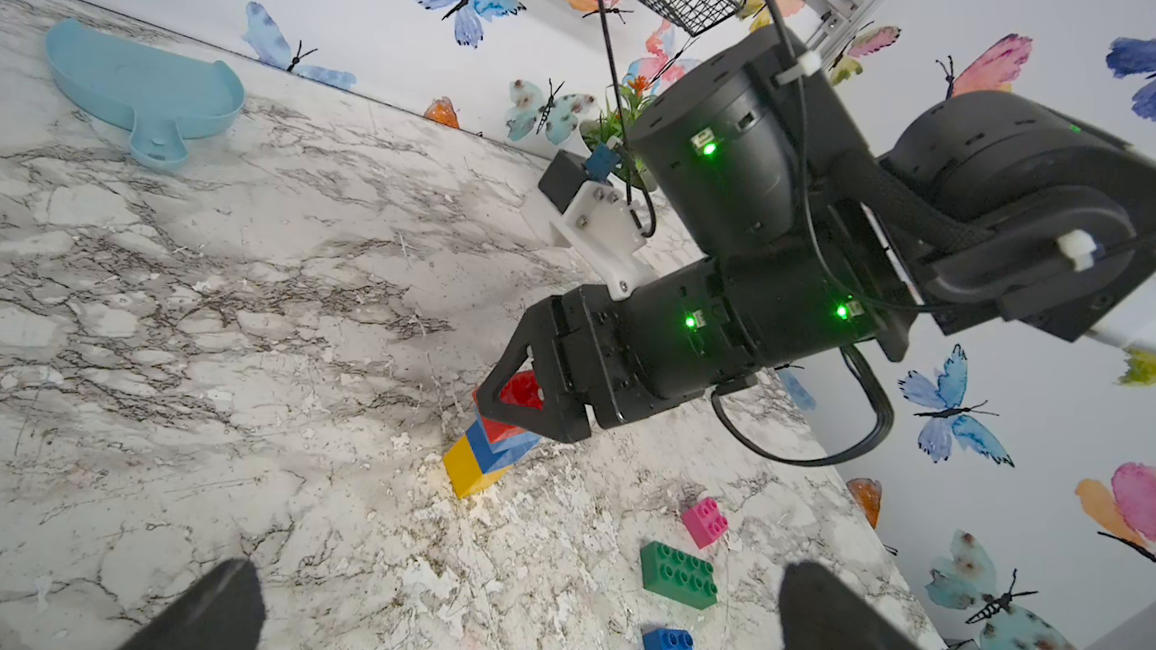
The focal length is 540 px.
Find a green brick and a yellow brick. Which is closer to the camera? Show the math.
Green brick: at (681, 576), depth ~ 44.0 cm
Yellow brick: at (468, 479), depth ~ 38.2 cm
Comparison: 38.2 < 44.0
Answer: yellow brick
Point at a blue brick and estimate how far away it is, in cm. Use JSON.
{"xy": [670, 646], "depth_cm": 39.4}
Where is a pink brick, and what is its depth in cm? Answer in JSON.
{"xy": [702, 519], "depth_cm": 49.7}
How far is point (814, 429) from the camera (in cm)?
79.5
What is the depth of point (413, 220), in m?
0.576
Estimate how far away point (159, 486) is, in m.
0.309
